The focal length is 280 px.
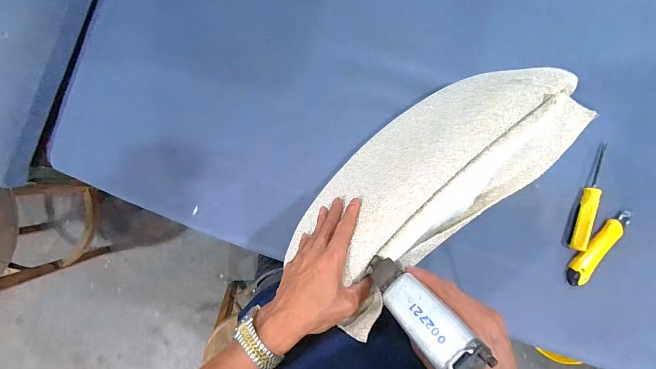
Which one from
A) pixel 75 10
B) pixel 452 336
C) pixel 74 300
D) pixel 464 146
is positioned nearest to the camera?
pixel 452 336

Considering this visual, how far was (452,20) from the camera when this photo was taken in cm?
51.9

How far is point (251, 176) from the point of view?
495 millimetres

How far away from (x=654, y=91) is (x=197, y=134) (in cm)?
81.9

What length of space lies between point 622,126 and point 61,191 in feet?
5.90

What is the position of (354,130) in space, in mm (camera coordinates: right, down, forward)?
(49, -97, 512)

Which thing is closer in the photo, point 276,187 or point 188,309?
point 276,187

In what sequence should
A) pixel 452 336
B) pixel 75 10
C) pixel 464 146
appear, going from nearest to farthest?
pixel 452 336 < pixel 464 146 < pixel 75 10

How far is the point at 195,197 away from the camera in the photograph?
50.0 cm

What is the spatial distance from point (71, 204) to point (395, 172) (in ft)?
4.87

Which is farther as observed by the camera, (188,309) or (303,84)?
(188,309)

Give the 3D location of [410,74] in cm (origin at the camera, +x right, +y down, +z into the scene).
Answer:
(15.0, -20.0, 51.4)

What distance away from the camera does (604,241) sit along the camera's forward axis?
0.52 meters

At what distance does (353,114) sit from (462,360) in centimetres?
39.6

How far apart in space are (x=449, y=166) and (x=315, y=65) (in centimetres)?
29.5

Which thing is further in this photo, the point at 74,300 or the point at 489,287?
the point at 74,300

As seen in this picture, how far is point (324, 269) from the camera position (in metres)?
0.30

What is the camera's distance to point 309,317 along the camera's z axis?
0.28 metres

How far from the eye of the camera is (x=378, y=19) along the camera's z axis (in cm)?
49.9

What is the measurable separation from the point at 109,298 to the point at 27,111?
1105 mm

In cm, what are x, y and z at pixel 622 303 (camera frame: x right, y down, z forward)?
(56.3, 22.8, 54.2)

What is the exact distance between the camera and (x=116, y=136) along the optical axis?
19.17 inches

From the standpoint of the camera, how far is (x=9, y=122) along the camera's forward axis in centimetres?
44.0
